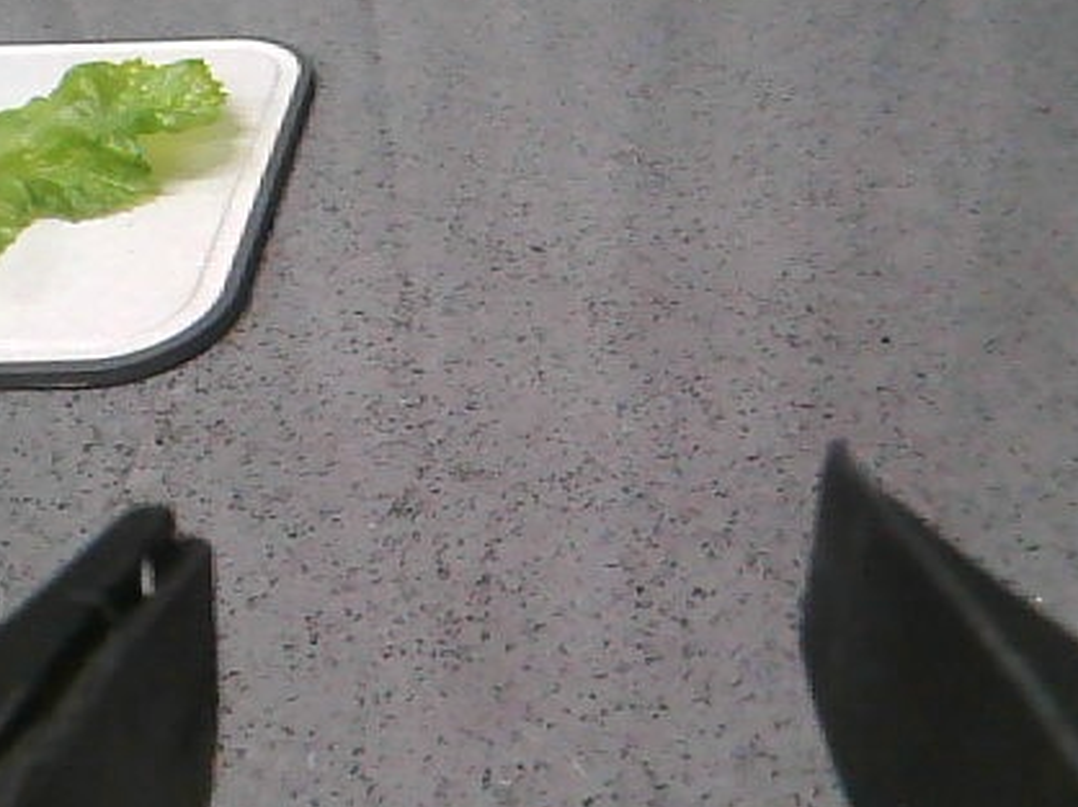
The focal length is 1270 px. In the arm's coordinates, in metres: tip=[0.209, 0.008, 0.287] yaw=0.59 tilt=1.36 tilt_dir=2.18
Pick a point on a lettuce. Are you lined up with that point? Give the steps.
Lettuce: at (63, 155)
Going straight down, the gripper lands: below the picture
Offset right in the picture: about -0.182 m
Offset up in the picture: about 0.358 m
Picture right, in the arm's axes = (cos(yaw), sin(yaw)) = (cos(0.59), sin(0.59)) = (0.831, 0.556)
Picture up, in the arm's axes = (-sin(yaw), cos(yaw)) = (-0.556, 0.831)
Move = offset right * picture right + offset up * picture up = -0.182 * (0.831, 0.556) + 0.358 * (-0.556, 0.831) = (-0.350, 0.196) m
New position = tip + move = (0.209, 0.008) + (-0.350, 0.196) = (-0.141, 0.204) m
Length of the move = sqrt((-0.350)^2 + 0.196^2) = 0.401 m
Lined up (within 0.02 m)? 0.401 >= 0.02, so no
